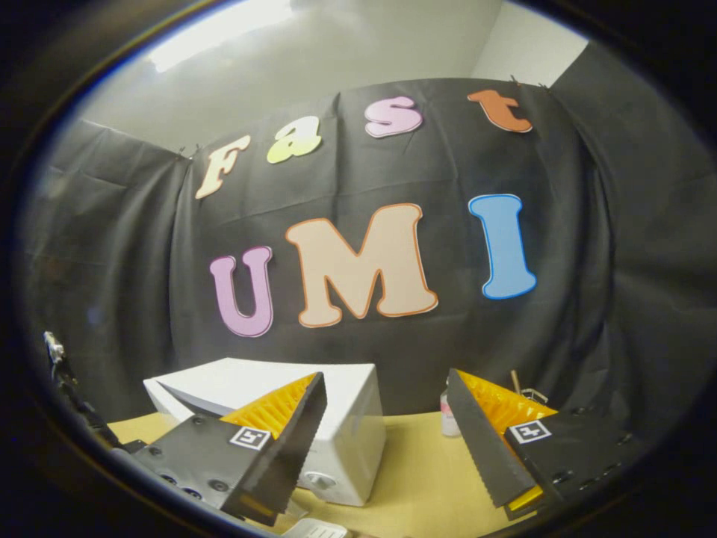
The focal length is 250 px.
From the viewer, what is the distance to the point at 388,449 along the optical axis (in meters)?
0.389

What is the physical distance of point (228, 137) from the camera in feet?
2.846

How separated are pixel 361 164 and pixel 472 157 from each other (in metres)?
0.319

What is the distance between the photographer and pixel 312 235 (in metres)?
0.631

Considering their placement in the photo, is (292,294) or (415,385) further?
(292,294)

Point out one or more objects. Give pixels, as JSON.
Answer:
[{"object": "small bottle", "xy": [449, 418]}]

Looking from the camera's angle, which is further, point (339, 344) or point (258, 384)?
point (339, 344)

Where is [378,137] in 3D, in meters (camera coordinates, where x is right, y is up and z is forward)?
(0.050, 0.460, 0.639)

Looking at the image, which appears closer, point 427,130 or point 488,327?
point 488,327

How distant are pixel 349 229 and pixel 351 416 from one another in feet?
1.604

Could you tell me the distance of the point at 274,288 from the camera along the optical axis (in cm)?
65.6

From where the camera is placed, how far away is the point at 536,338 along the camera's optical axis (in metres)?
0.469

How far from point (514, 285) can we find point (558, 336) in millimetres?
227

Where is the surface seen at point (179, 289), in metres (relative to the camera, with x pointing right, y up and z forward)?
(-0.767, -0.091, 0.805)

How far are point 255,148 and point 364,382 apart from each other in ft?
3.185

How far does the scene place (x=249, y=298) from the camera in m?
0.683

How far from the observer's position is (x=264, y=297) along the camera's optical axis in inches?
26.06

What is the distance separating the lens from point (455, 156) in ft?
1.856
